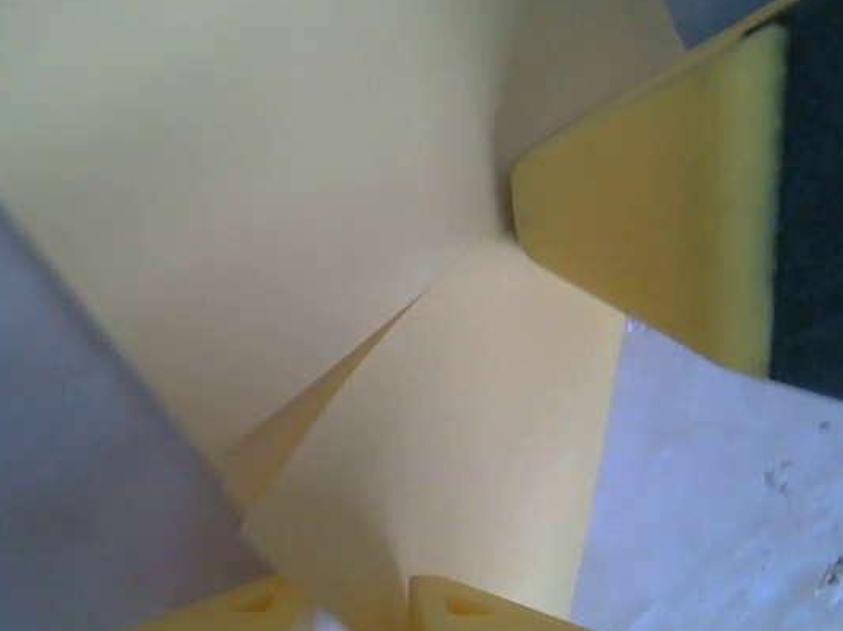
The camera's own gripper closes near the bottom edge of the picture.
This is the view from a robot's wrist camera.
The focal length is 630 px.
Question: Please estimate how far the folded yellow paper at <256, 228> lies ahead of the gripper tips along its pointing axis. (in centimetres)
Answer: 1.5 cm.

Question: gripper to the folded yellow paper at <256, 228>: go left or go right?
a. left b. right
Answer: a

